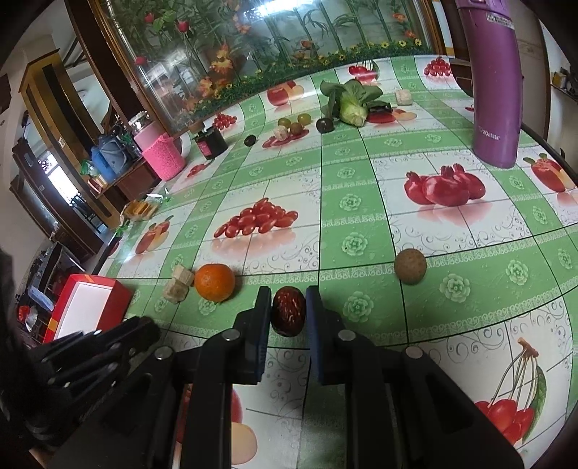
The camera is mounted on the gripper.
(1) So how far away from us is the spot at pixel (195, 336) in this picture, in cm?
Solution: About 16.0 cm
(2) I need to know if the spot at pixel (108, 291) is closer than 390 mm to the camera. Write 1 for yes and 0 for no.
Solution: 1
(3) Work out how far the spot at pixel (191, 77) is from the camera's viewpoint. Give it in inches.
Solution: About 39.2 in
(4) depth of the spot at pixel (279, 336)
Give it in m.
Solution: About 0.138 m
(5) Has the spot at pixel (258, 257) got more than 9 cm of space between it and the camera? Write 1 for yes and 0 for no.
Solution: 1
